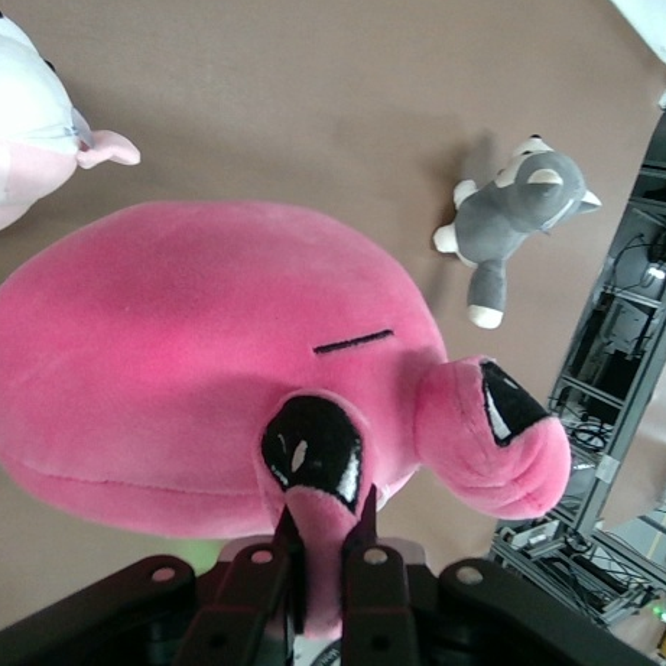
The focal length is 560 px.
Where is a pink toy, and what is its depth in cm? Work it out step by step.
Position in the image: (194, 369)
Edge pixels: (14, 271), (499, 516)
Size in the image = sqrt((499 - 14)^2 + (516 - 271)^2) = 543 px
Actual size: about 17.7 cm
Distance = focal length * actual size / size in the image = 560 * 17.7 / 543 = 18.3 cm
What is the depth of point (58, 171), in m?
0.344
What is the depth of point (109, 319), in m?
0.171
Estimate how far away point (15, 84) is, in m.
0.311
